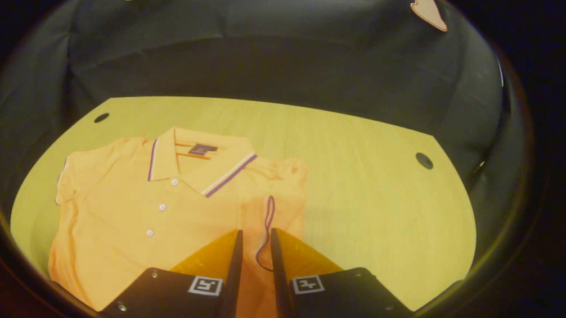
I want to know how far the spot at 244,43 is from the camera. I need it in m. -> 0.334 metres
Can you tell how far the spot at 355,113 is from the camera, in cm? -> 43.5 centimetres
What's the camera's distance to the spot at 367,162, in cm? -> 29.3 centimetres
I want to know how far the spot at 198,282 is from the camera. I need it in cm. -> 5.9 centimetres
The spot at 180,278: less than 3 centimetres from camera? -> No
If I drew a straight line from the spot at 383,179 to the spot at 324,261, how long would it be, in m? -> 0.223 metres
